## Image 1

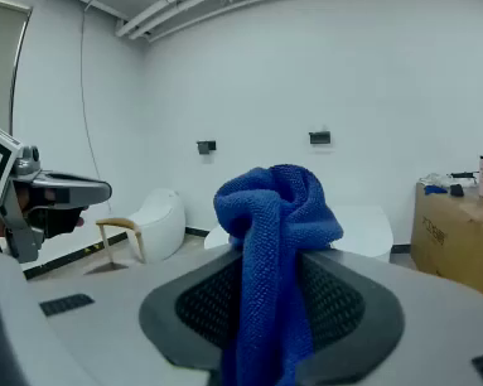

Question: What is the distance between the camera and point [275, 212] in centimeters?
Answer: Measured from the camera, point [275, 212] is 9 centimeters away.

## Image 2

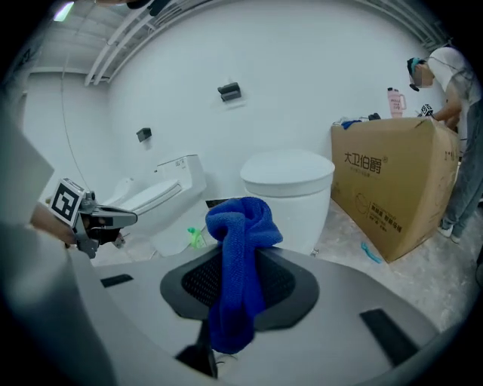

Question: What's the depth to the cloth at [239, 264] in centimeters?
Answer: The cloth at [239, 264] appears at a camera distance of 8 centimeters.

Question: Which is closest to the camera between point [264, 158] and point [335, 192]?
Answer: From the camera's viewpoint, the closer of point [264, 158] and point [335, 192] is point [264, 158].

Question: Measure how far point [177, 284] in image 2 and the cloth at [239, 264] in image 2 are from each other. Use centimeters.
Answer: Going straight from point [177, 284] in image 2 to the cloth at [239, 264] in image 2 covers 5 centimeters.

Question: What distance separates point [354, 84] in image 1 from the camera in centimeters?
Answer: Looking through the camera, point [354, 84] in image 1 is about 119 centimeters away.

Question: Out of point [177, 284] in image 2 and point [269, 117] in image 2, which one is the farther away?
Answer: When point [177, 284] in image 2 and point [269, 117] in image 2 are compared by camera distance, the farther is point [269, 117] in image 2.

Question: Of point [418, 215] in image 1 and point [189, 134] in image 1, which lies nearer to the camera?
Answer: Weighing point [418, 215] in image 1 against point [189, 134] in image 1 for camera distance, the nearer is point [418, 215] in image 1.

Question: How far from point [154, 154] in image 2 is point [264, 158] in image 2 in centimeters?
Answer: The Euclidean distance from point [264, 158] in image 2 to point [154, 154] in image 2 measures 137 centimeters.

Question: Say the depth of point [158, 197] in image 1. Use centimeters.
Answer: Point [158, 197] in image 1 appears at a camera distance of 205 centimeters.

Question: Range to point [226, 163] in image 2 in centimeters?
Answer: Relative to the camera, point [226, 163] in image 2 sits at a depth of 108 centimeters.

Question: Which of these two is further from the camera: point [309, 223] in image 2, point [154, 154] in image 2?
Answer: Depth comparison of point [309, 223] in image 2 and point [154, 154] in image 2: the farther is point [154, 154] in image 2.

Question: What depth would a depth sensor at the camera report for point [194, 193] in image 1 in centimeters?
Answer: Measured from the camera, point [194, 193] in image 1 is 224 centimeters away.

